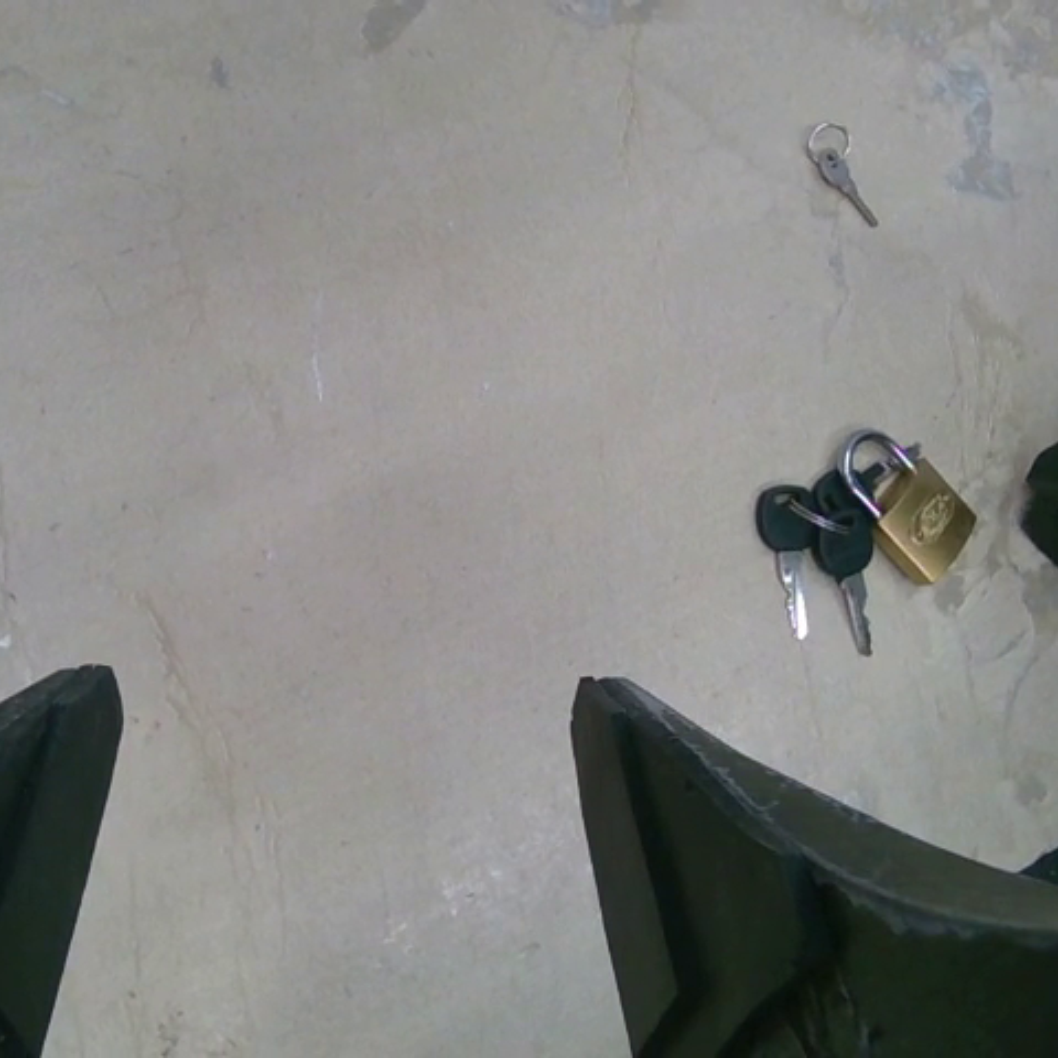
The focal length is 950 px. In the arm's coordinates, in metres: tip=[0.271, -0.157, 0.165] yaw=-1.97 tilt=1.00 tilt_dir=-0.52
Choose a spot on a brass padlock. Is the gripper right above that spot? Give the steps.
Brass padlock: pixel (926, 519)
Where the gripper would land: (271, 684)
Gap right in the picture ≈ 0.234 m
Gap up in the picture ≈ 0.060 m
Picture right, in the arm's axes = (cos(yaw), sin(yaw)) = (cos(-1.97), sin(-1.97)) = (-0.389, -0.921)
Picture up, in the arm's axes = (-sin(yaw), cos(yaw)) = (0.921, -0.389)
Move = gap right × picture right + gap up × picture up = 0.234 × (-0.389, -0.921) + 0.060 × (0.921, -0.389) = (-0.036, -0.239) m
Target = tip + move = (0.271, -0.157) + (-0.036, -0.239) = (0.235, -0.396) m
Length of the move = √((-0.036)² + (-0.239)²) = 0.242 m
Lined up (within 0.02 m)? 0.242 ≥ 0.02, so no
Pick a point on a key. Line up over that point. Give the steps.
Key: pixel (785, 530)
Where the gripper would land: (271, 684)
Gap right in the picture ≈ 0.180 m
Gap up in the picture ≈ 0.054 m
Picture right, in the arm's axes = (cos(yaw), sin(yaw)) = (cos(-1.97), sin(-1.97)) = (-0.389, -0.921)
Picture up, in the arm's axes = (-sin(yaw), cos(yaw)) = (0.921, -0.389)
Move = gap right × picture right + gap up × picture up = 0.180 × (-0.389, -0.921) + 0.054 × (0.921, -0.389) = (-0.020, -0.187) m
Target = tip + move = (0.271, -0.157) + (-0.020, -0.187) = (0.251, -0.344) m
Length of the move = √((-0.020)² + (-0.187)²) = 0.188 m
Lined up already (within 0.02 m)? 0.188 ≥ 0.02, so no
